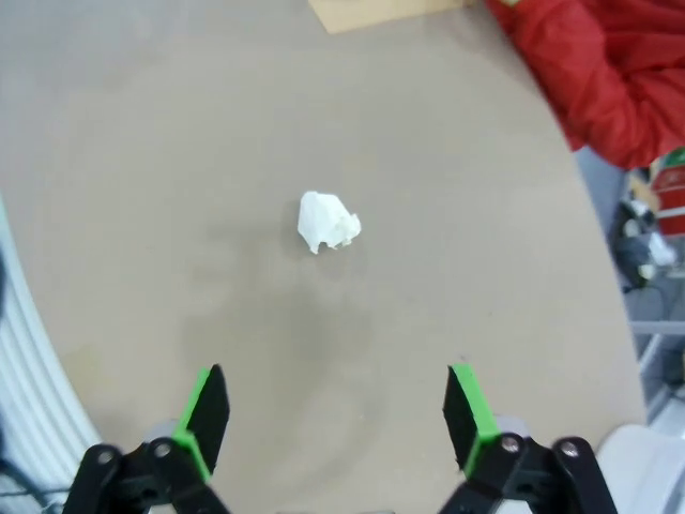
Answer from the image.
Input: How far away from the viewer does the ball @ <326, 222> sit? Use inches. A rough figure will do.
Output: The camera is 12 in from the ball @ <326, 222>.
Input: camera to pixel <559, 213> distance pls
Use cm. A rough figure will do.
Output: It's about 40 cm away.
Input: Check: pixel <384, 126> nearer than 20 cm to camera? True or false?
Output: false
